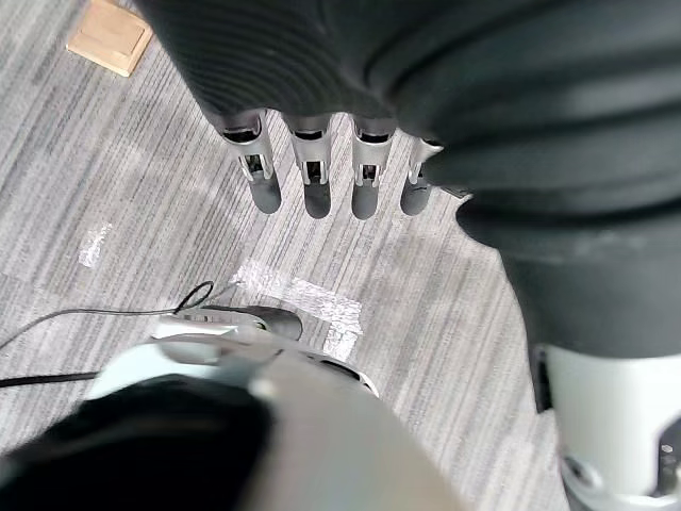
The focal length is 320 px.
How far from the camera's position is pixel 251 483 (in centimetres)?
8.2

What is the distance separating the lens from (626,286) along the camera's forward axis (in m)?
0.049

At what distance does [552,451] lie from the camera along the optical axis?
0.670 meters

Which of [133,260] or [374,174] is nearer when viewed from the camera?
[374,174]

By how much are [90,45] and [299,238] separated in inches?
17.87

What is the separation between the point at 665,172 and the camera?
0.142 ft

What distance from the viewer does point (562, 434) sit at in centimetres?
6.6

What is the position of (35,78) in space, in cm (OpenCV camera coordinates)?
(-49.8, -30.0, 49.9)

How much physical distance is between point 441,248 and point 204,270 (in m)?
0.426

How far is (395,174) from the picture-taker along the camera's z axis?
1.949ft

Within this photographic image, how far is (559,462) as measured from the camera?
0.065m

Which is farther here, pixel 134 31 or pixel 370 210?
pixel 134 31

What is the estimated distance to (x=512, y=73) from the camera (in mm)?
44

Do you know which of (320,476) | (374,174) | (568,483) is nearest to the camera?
(568,483)

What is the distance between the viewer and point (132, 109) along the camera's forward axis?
0.525 meters

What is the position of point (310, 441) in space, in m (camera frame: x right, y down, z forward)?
(-0.012, 0.055, 0.101)

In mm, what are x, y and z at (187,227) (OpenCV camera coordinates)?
(-272, -67, 541)

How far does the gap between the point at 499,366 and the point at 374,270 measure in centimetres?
31.8

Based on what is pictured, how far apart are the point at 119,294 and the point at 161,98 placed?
33.0cm

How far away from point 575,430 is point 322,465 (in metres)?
0.066

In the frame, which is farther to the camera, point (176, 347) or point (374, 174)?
point (374, 174)

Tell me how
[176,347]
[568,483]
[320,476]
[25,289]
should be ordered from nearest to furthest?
[568,483] → [320,476] → [176,347] → [25,289]

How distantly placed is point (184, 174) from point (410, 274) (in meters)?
0.429
